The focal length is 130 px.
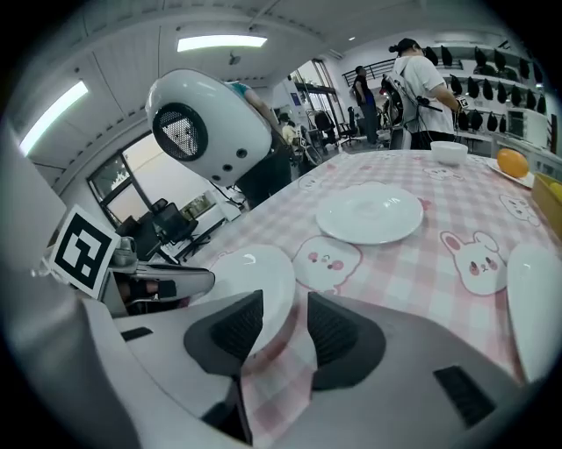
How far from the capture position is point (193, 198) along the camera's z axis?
252.2 centimetres

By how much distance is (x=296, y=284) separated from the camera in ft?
0.456

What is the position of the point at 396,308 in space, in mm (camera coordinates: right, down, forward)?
(91, 66, 78)

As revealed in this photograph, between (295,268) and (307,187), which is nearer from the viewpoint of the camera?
(295,268)

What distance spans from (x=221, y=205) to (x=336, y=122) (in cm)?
467.5

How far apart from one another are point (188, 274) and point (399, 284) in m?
0.218

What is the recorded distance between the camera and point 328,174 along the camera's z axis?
38.1 cm

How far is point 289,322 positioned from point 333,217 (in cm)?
15.3

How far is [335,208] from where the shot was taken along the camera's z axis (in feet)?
0.690

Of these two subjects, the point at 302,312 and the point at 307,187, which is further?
the point at 307,187

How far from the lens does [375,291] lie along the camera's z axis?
0.320 ft

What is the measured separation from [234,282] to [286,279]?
73mm

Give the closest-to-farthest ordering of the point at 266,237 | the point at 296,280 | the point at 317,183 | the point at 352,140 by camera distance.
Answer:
the point at 296,280
the point at 266,237
the point at 317,183
the point at 352,140

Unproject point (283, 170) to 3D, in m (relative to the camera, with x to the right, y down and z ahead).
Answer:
(-0.005, -0.293, 0.649)

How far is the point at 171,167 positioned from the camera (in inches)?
83.71

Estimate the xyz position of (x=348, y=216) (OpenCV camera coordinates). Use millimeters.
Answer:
(96, -17, 187)

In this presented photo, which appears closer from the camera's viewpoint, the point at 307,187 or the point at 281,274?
the point at 281,274

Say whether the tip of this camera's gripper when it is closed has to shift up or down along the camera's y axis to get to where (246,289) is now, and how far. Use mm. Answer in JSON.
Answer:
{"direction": "down", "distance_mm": 24}

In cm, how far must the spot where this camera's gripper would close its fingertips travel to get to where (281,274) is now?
4.0

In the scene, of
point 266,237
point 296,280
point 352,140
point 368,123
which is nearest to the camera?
point 296,280

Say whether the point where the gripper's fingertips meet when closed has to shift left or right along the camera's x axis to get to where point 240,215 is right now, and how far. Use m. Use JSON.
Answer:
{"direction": "left", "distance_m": 0.965}

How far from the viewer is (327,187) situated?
1.010 ft

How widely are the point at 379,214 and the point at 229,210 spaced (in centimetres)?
285.0

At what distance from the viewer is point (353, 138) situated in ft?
11.157

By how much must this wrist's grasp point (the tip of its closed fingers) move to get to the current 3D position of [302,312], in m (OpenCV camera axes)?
(0.024, 0.027, 0.005)

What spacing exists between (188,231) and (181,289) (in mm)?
2362

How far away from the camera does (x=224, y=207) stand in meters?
2.597
